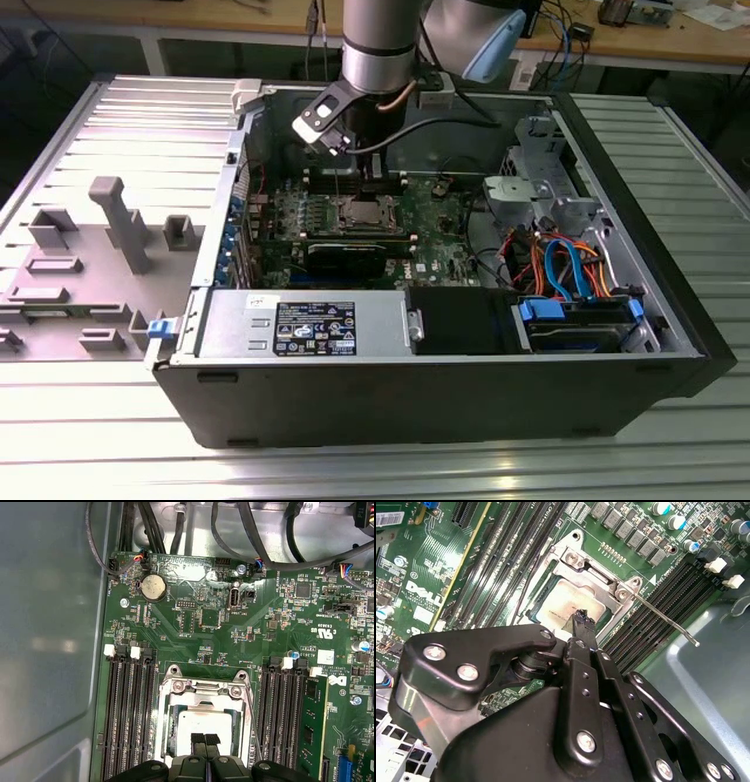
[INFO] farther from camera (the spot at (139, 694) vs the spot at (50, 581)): the spot at (139, 694)
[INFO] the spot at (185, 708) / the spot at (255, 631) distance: 8 centimetres
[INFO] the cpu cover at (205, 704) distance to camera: 18 centimetres
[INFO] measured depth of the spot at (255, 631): 19 centimetres
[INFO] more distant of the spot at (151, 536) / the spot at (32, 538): the spot at (151, 536)
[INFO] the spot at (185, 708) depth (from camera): 18 centimetres
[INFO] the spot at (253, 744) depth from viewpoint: 19 centimetres
